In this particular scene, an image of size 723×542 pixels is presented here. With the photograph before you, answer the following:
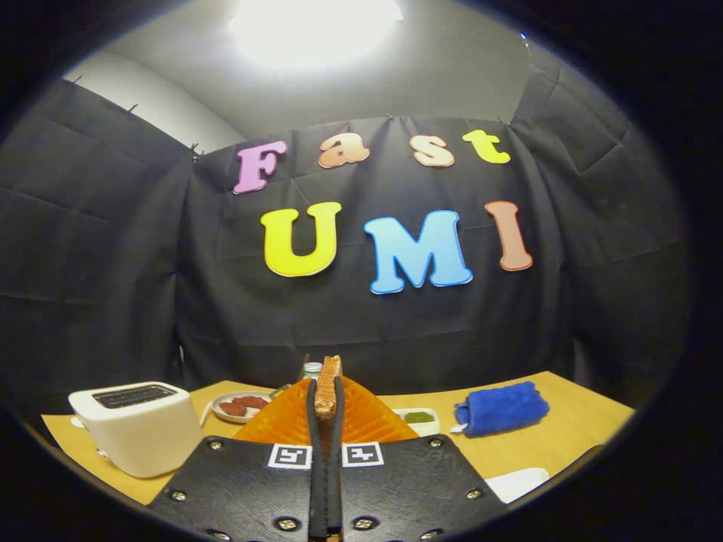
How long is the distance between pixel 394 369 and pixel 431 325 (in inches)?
3.31

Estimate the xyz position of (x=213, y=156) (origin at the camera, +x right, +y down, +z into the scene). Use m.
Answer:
(-0.330, -0.316, 0.439)

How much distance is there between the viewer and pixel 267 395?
0.810 feet

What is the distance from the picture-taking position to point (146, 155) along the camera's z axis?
30.1cm

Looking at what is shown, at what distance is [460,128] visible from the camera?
1.245ft

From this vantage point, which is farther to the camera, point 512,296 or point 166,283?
point 166,283

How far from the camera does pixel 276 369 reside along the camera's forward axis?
12.71 inches

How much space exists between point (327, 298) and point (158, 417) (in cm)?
27.5

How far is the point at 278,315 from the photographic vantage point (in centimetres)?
34.2

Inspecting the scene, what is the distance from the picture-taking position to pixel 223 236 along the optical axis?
15.08 inches

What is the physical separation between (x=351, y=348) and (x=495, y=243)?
272mm

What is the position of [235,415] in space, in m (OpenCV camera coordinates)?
(-0.123, 0.171, 0.186)

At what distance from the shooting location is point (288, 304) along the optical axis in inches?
13.57

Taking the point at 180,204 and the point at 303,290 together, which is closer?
the point at 303,290

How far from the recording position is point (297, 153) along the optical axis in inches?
16.22

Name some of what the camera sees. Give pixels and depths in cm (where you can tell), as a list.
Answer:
- small white tray (419, 418): 19.5 cm
- rolled blue towel (502, 407): 15.2 cm
- white toaster (137, 425)
- wooden table (561, 436)
- small plate (237, 406): 20.7 cm

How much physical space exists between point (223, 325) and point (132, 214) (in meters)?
0.293

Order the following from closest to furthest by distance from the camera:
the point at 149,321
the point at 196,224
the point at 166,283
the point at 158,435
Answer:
the point at 158,435
the point at 149,321
the point at 166,283
the point at 196,224
